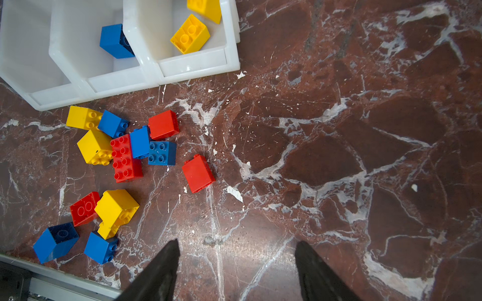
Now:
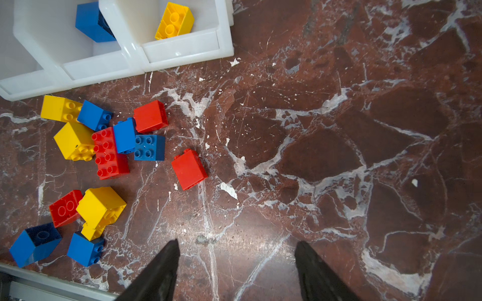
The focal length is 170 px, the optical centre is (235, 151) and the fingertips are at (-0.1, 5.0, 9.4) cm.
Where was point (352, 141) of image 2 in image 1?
[352, 147]
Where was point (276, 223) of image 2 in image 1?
[280, 226]
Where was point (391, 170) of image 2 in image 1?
[391, 175]
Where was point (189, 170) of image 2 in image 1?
[198, 174]
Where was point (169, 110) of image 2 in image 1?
[180, 118]
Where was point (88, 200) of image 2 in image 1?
[105, 201]
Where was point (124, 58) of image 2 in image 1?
[141, 72]
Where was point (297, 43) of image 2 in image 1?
[299, 57]
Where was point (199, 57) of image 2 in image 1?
[208, 72]
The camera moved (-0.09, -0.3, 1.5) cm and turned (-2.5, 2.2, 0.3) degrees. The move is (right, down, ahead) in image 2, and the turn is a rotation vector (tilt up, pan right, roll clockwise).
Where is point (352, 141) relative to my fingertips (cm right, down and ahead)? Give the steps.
Match in image 1: (352, 147)
Lens distortion: small
With the camera's turn undone = (352, 147) rotated by (2.5, -2.2, -0.3) degrees = (343, 139)
Shift in x = 343 − 352 = -9 px, too small to triangulate
Depth by eye ≈ 19.4 cm
Right of the camera = (x − centre x) × depth / focal length = (352 − 235) × 19.4 / 170 = 13.4 cm
Down from the camera = (y − centre y) × depth / focal length = (141 − 151) × 19.4 / 170 = -1.1 cm
From the fingertips = (right, down, depth) − fingertips = (13.4, -1.1, 19.4) − (-0.1, 5.0, 9.4) = (13.5, -6.1, 10.0) cm
Is that point where the fingertips would close? no
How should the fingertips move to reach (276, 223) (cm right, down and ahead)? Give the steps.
Match in image 1: (280, 226)
Lens distortion: small
With the camera's turn undone = (280, 226) rotated by (2.5, -2.2, -0.3) degrees = (273, 216)
Shift in y = 216 − 223 = -7 px, too small to triangulate
Depth by eye ≈ 20.3 cm
Right of the camera ≈ 4.9 cm
Down from the camera ≈ 8.1 cm
From the fingertips = (right, down, depth) − fingertips = (4.9, 8.1, 20.3) − (-0.1, 5.0, 9.4) = (5.0, 3.1, 10.9) cm
Is that point where the fingertips would close? no
